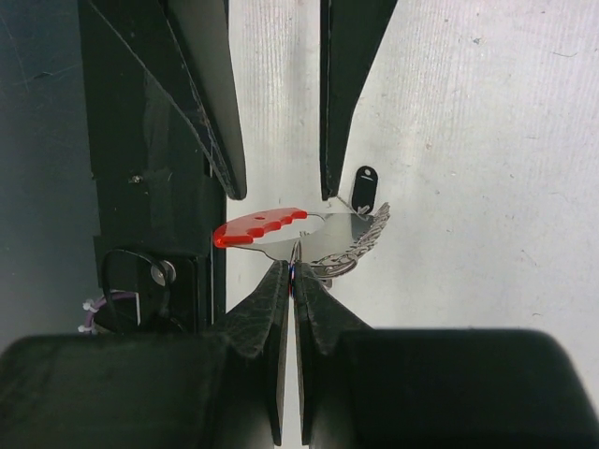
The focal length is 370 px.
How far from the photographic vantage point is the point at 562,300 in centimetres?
34.4

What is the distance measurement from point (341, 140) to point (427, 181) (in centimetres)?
25.0

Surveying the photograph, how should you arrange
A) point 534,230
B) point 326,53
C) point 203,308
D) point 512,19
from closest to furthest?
point 326,53 < point 512,19 < point 534,230 < point 203,308

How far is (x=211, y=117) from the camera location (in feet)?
0.361

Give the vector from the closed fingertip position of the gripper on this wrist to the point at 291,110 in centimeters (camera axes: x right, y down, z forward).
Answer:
(-0.3, -12.6, 20.2)

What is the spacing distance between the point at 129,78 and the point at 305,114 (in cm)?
18.6

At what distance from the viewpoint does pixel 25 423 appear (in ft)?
0.094

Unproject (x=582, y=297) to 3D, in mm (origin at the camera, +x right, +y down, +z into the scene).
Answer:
(266, 70, 340)

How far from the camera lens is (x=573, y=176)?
0.318m

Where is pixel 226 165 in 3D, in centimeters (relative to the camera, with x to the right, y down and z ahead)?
(-2.4, -2.0, 12.4)

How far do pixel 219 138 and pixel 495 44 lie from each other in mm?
297

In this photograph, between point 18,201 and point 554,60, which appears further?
point 18,201

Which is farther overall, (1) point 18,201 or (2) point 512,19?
(1) point 18,201

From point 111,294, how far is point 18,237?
0.139 meters

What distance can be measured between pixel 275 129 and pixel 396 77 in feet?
0.394

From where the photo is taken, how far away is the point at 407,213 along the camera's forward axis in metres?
0.352

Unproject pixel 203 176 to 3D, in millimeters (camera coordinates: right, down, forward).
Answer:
(-98, -49, 384)

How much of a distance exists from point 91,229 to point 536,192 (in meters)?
0.464

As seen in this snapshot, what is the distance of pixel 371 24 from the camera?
8.8 cm

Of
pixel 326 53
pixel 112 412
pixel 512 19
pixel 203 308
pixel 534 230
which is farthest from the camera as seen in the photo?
pixel 203 308

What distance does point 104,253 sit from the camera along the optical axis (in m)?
0.425

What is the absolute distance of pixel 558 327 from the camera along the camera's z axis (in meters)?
0.350

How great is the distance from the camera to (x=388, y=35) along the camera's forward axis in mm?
321

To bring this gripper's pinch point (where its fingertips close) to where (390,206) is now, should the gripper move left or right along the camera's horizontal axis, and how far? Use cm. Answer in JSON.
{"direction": "right", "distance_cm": 9.2}

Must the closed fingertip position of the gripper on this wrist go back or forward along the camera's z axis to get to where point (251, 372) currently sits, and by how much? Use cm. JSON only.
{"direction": "back", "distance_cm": 10.4}

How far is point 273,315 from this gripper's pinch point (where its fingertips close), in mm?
58

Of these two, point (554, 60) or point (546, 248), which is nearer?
point (554, 60)
